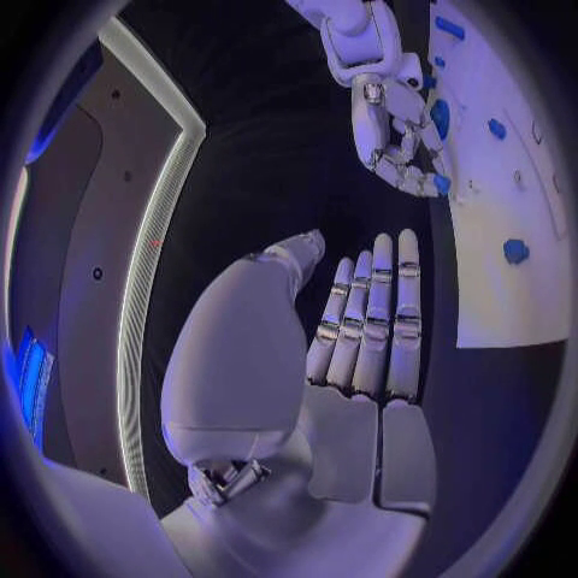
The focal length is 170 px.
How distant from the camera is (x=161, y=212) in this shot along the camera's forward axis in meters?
1.027
